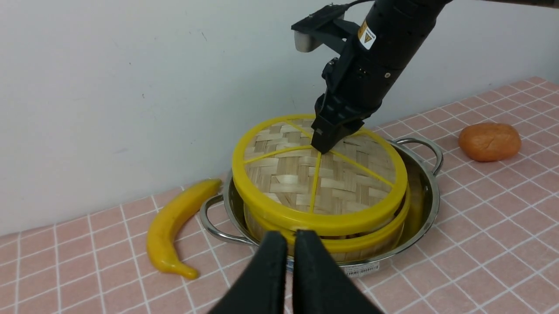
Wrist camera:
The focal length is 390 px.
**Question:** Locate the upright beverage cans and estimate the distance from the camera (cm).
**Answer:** Not in this picture.

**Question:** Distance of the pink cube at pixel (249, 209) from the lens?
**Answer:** Pink cube not visible.

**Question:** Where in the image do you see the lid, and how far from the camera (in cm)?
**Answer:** (306, 183), 45.6 cm

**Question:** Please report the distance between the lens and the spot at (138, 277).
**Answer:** 49.9 cm.

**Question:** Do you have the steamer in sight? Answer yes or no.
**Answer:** Yes.

